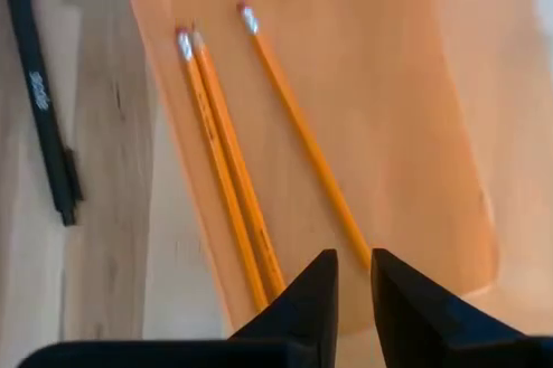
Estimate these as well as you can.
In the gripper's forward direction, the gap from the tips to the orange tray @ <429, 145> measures 13.0 cm.
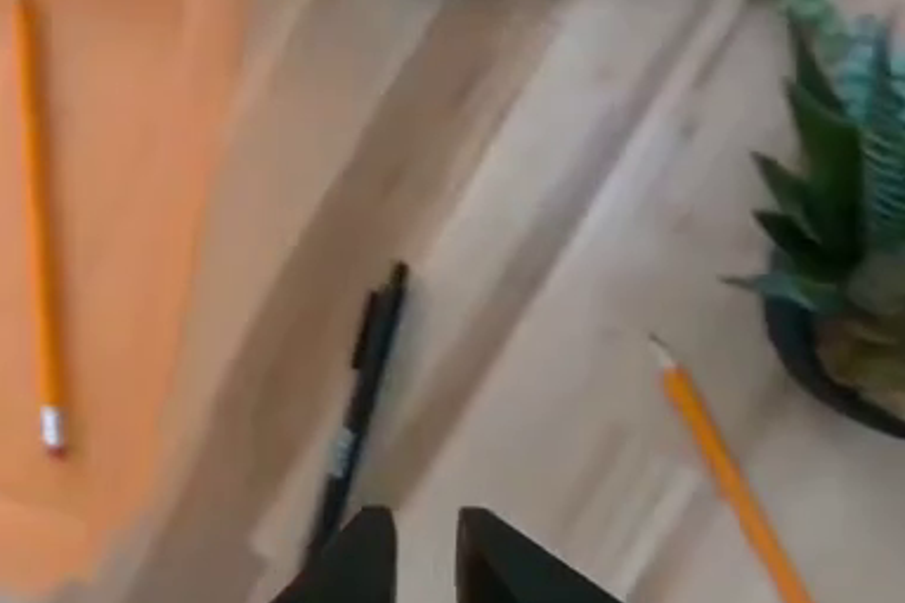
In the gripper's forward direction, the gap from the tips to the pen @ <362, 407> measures 17.8 cm.
